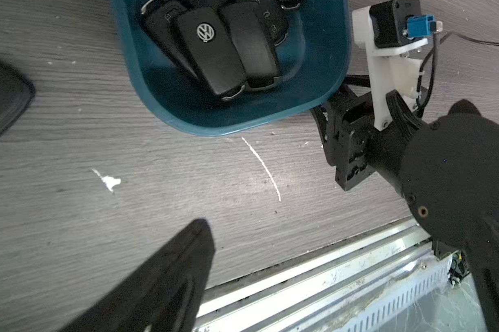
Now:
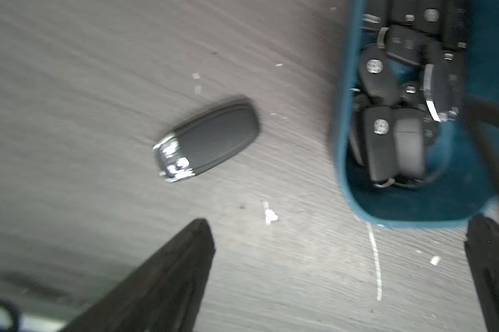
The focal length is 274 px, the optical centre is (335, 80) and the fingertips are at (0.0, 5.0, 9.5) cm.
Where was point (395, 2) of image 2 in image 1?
out of view
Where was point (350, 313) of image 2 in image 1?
[255, 225]
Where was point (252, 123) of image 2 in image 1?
[14, 84]
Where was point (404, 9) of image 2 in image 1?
out of view
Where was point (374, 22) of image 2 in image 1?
out of view
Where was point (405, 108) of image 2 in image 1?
[233, 4]
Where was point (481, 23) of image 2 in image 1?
out of view
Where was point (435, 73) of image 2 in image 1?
out of view
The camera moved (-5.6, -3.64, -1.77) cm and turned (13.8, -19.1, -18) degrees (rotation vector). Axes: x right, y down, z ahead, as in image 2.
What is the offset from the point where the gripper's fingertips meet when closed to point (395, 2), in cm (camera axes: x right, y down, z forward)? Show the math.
Match in image 1: out of view, so can't triangulate
Depth by eye ~ 26.2 cm
Right of the camera ~ 5.8 cm
Down from the camera ~ -7.0 cm
Offset = (right, down, depth) - fingertips = (5.8, -7.0, 26.2) - (0.0, 5.0, 9.5) = (5.8, -12.0, 16.7) cm
If I closed now, would that point be between the fingertips? no
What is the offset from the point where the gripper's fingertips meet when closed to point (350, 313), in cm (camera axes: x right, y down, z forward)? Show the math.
Match in image 1: (255, 225)
Lens distortion: small
Corrected for the turn = (255, 225) rotated by (-13.8, 19.1, 18) degrees = (288, 285)
Parallax in x = 288 - 350 = -62 px
Pixels from centre = 288 - 335 = -47 px
Depth = (focal length * move right - pixels from centre * move ahead) / parallax = (274 * (-5.6) - (-47) * (-1.77)) / (-62) = (-1534.4 - 83.19) / (-62) = -1617.59 / (-62) = 26.1 cm
Right of the camera ~ 1.4 cm
Down from the camera ~ 20.9 cm
Offset = (right, down, depth) - fingertips = (1.4, 20.9, 26.1) - (0.0, 5.0, 9.5) = (1.4, 15.9, 16.6) cm
If I closed now, would that point be between the fingertips? no
